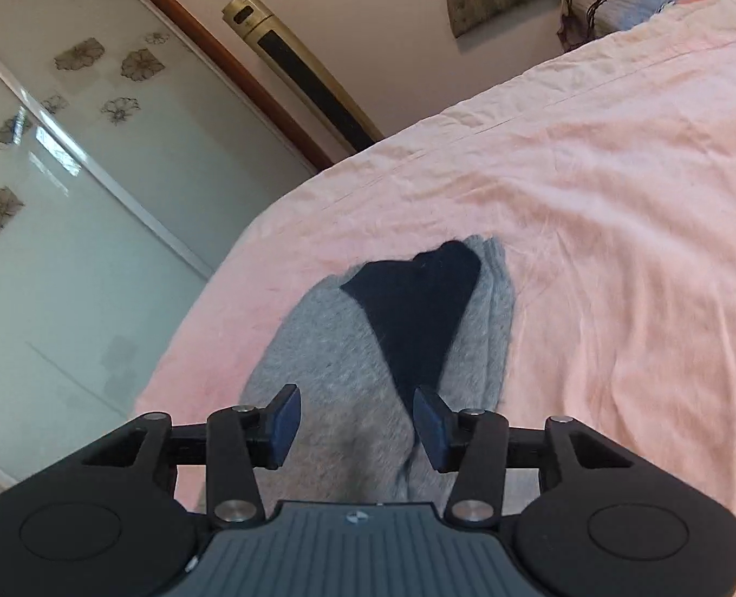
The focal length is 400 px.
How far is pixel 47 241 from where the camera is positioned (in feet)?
2.35

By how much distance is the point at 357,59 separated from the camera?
47.92 inches

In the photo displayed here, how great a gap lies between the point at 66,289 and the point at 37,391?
9.80 inches

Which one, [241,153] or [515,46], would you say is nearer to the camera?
[515,46]

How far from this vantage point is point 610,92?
31.2cm

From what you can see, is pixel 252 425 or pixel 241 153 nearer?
pixel 252 425

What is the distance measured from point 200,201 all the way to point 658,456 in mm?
1233

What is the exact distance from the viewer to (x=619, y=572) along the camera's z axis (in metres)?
0.04

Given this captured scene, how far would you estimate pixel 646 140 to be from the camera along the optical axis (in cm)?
23.8

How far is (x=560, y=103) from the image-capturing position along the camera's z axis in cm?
36.0

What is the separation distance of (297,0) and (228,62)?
1.254 feet

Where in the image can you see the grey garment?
(333, 359)

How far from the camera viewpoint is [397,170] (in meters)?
0.51

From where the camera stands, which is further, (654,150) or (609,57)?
(609,57)

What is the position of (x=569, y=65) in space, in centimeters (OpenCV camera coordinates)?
(26.2, -29.9, 40.8)

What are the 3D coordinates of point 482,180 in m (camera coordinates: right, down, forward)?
(0.108, -0.110, 0.356)

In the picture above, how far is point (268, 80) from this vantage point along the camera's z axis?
1360 mm

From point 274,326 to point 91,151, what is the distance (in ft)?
2.93
